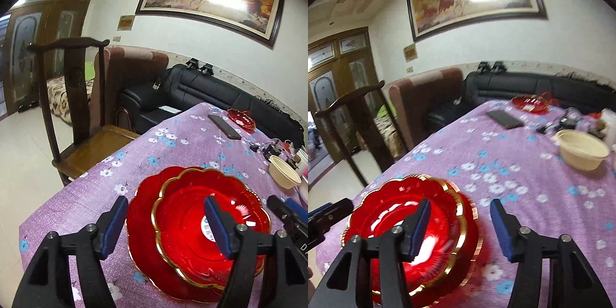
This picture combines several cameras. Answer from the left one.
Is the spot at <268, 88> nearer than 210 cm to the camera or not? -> yes
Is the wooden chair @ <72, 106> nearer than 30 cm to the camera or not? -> no
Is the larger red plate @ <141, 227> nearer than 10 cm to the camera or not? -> no
